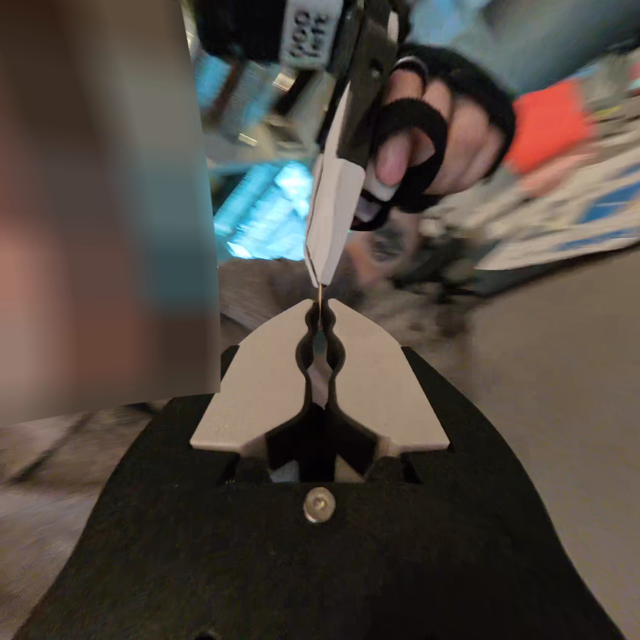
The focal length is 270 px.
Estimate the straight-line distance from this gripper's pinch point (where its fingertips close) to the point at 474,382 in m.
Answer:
0.329

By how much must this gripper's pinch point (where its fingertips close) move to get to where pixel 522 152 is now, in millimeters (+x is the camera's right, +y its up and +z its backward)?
(1006, 824, -1192)

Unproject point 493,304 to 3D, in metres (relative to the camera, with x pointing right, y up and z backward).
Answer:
(0.326, 0.030, -0.506)

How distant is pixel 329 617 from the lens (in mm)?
38

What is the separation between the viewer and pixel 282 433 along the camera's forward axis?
0.067 meters

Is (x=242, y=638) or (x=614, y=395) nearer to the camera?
(x=242, y=638)

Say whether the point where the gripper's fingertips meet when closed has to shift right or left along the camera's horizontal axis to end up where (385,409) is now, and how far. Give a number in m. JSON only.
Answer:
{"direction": "right", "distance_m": 0.018}

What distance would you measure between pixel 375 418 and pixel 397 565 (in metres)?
0.031

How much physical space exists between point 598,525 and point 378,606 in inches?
10.37

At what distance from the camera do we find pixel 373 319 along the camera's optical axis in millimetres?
3253

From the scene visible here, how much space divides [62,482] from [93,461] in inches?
0.80

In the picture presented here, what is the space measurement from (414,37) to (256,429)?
5337mm

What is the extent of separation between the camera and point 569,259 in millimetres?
499

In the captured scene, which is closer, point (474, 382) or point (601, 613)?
point (601, 613)

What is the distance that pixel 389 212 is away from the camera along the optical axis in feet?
0.567

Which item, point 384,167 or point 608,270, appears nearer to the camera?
point 384,167

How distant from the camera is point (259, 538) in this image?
1.79 inches

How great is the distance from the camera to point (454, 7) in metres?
3.355

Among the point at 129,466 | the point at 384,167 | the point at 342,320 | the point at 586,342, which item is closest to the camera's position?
the point at 129,466

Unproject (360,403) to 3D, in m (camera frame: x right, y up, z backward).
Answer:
(0.011, -0.023, -0.075)

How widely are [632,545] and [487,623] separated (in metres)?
0.246

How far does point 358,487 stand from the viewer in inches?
2.08

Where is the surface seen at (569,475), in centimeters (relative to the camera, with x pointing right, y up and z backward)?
(20.8, -12.9, -22.4)

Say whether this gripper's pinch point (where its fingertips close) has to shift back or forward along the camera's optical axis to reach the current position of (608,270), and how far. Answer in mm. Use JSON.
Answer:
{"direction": "forward", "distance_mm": 248}

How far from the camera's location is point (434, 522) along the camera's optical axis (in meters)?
0.048

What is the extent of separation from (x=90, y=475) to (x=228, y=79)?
387.1 cm

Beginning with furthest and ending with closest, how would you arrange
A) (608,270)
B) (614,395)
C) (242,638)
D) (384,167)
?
(608,270) → (614,395) → (384,167) → (242,638)
